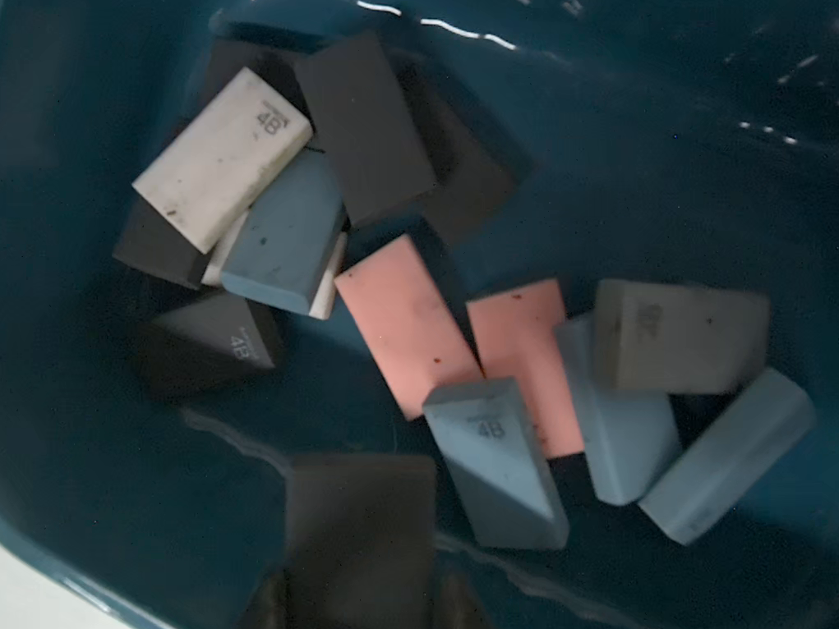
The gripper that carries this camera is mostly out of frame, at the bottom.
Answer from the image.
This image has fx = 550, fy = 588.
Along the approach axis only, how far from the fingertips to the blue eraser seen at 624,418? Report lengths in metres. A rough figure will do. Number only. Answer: 0.05
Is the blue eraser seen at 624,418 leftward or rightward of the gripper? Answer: right
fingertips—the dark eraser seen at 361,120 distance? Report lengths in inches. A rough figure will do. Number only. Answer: 4
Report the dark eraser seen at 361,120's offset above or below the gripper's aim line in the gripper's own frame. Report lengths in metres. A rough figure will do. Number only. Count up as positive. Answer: 0.06
